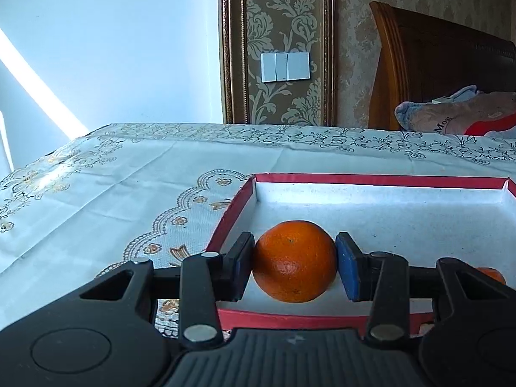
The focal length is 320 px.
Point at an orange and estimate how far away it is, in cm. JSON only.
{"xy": [295, 262], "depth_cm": 13.3}
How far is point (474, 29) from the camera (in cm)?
168.7
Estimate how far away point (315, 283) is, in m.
0.13
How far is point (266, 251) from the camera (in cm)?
13.9
